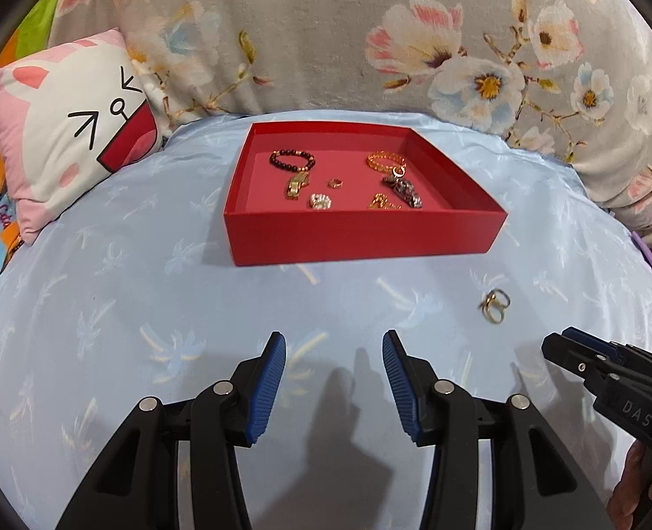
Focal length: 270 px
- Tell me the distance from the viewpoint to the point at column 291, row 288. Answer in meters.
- 0.187 meters
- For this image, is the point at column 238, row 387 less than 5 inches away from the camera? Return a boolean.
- true
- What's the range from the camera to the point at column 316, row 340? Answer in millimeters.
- 159 millimeters
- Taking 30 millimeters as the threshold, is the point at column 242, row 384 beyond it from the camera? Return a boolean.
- true
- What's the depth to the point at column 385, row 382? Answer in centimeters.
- 14.0 centimeters
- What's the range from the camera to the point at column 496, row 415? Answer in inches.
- 2.5 inches
